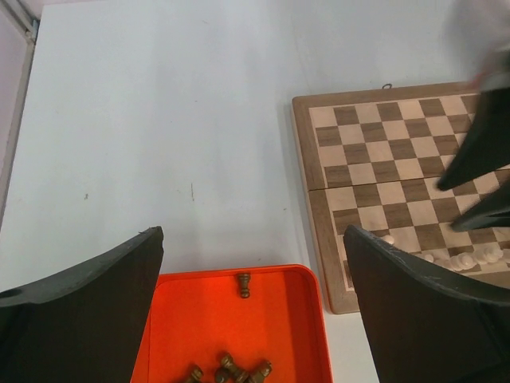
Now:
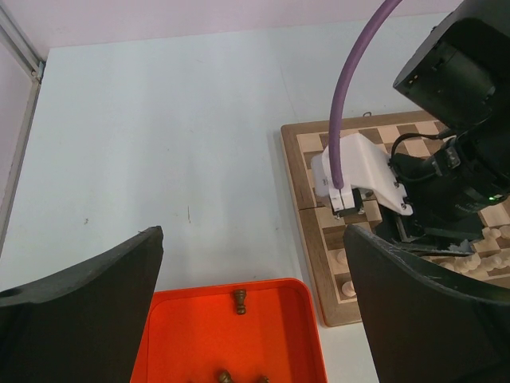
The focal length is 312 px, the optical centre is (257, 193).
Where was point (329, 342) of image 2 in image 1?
[335, 330]
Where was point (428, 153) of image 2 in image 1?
[452, 132]
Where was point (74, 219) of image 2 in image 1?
[74, 194]
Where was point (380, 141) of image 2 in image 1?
[400, 117]
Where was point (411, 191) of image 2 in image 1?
moved
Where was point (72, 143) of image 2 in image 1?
[70, 112]
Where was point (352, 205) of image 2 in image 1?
moved
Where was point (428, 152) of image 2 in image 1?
[452, 130]
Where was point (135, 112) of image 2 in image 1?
[137, 79]
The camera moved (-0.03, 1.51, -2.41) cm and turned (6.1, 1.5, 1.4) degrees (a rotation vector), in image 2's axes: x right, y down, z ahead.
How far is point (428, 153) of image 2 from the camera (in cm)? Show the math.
In image 1: (452, 132)
Lens distortion: small
Without the rotation = (452, 132) rotated by (-6.1, -1.5, -1.4) degrees = (437, 162)
Shift in x = 437 - 428 = 9 px, too small to triangulate
Depth ≈ 45.1 cm
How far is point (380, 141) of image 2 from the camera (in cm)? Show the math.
In image 1: (400, 117)
Lens distortion: small
Without the rotation = (400, 117) rotated by (-6.1, -1.5, -1.4) degrees = (386, 149)
Shift in y = 149 - 141 = 8 px, too small to triangulate
Depth ≈ 46.0 cm
